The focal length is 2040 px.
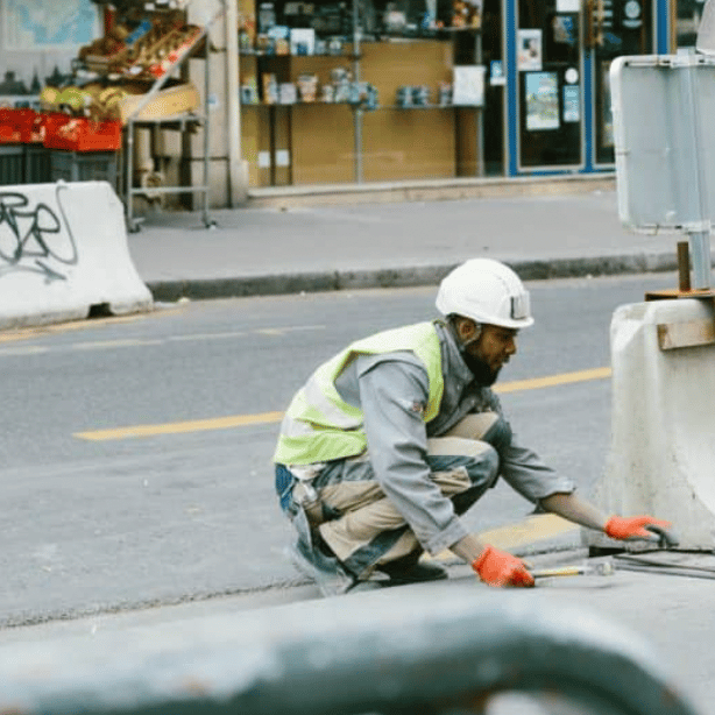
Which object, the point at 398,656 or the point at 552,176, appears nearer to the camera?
the point at 398,656

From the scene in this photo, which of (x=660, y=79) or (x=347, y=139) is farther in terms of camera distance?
(x=347, y=139)

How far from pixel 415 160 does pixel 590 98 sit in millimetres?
1892

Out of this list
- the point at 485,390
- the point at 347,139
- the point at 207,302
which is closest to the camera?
the point at 485,390

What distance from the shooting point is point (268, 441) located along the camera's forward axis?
819cm

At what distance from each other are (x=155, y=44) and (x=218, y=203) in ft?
7.49

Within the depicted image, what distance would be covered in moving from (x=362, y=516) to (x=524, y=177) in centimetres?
1471

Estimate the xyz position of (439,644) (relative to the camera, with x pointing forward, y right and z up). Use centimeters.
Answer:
(126, 5, -18)

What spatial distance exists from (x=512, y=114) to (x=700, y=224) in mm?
13604

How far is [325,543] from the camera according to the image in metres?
5.65

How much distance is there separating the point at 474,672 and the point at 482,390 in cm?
444

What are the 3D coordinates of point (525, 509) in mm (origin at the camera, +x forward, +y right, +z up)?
(7078, 585, -528)

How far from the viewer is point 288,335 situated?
1127 centimetres

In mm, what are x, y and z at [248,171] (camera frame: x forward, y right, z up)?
(18594, -994, 1695)

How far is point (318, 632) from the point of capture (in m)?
1.24

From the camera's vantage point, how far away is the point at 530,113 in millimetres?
19922

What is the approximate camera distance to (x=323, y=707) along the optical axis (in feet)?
4.09

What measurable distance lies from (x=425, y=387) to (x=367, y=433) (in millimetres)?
207

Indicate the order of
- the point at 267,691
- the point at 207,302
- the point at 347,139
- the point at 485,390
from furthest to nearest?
the point at 347,139
the point at 207,302
the point at 485,390
the point at 267,691

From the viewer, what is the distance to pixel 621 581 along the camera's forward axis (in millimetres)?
5840

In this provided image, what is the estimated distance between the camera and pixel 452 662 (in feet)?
4.12

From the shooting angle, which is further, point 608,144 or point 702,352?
point 608,144

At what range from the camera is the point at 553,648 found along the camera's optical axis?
50.0 inches
